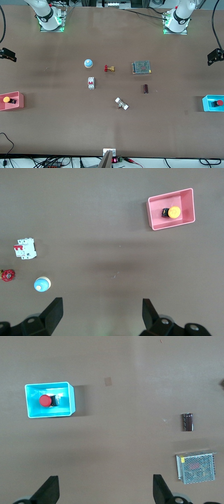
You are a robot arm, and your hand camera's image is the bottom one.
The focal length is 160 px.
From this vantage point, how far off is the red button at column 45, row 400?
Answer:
It's 50.8 cm away.
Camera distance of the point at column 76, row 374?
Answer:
Its depth is about 57.2 cm.
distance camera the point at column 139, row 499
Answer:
Roughly 60.9 cm from the viewpoint.
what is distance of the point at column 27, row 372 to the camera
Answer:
The camera is 58.1 cm from the point at column 27, row 372.
